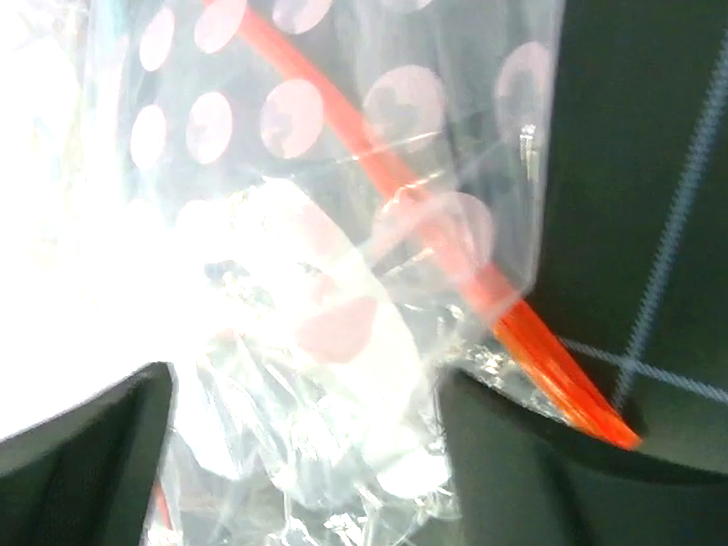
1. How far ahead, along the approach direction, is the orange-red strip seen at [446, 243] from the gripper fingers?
4.1 cm
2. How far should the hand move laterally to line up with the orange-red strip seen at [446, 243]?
Right 4.6 cm
